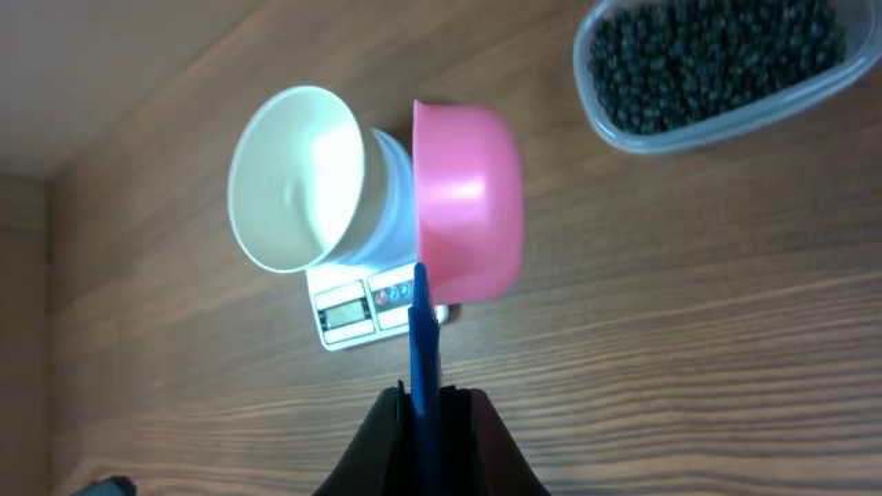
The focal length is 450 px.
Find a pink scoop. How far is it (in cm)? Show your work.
Position in the image: (466, 163)
Edge pixels: (416, 203), (522, 197)
Span in pixels = √((522 − 416)² + (203 − 197)²) = 106 px
Actual span ≈ 3.4 cm
Depth = focal length × actual span ÷ span in pixels = 450 × 3.4 ÷ 106 = 14.4 cm
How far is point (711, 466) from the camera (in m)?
0.31
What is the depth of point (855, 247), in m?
0.28
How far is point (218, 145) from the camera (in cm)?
62.0
